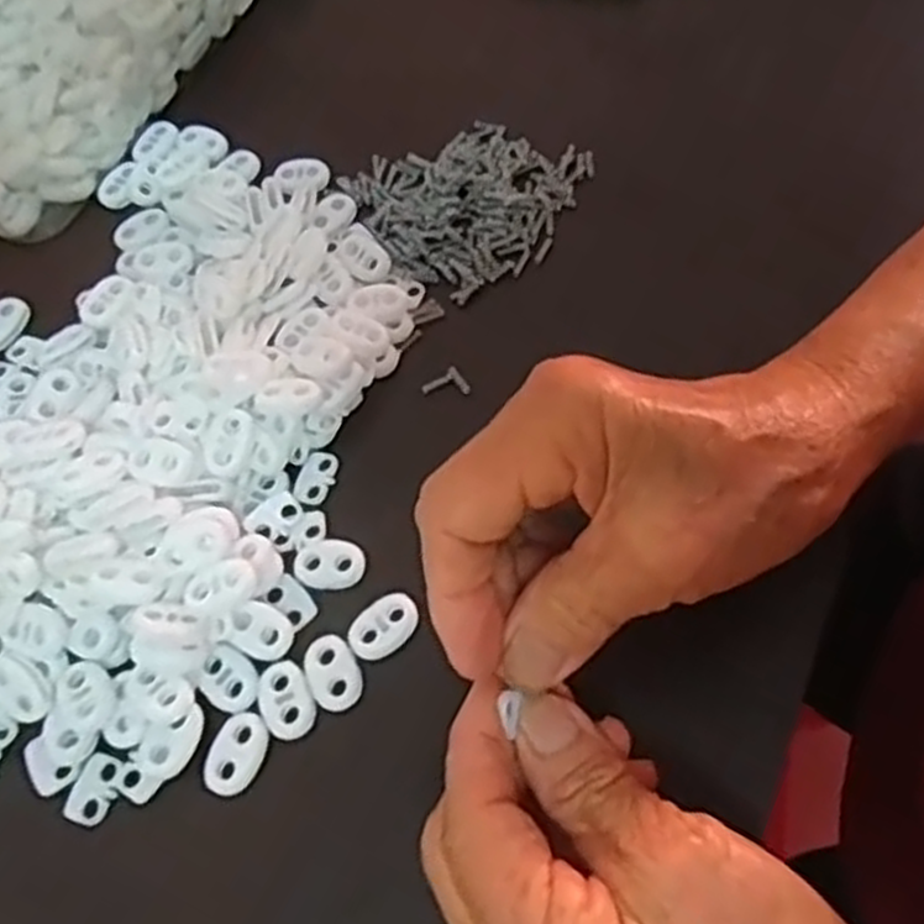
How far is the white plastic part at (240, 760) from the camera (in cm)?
27.4
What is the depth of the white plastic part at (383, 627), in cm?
29.1
